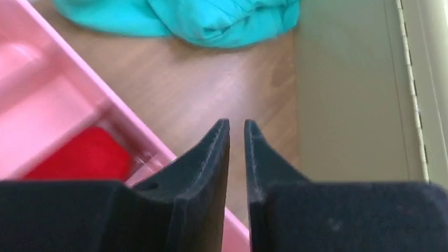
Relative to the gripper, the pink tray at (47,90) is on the left.
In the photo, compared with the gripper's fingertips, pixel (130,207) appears lower.
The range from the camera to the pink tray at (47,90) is 291 millimetres.
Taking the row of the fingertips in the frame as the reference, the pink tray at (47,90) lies above it.
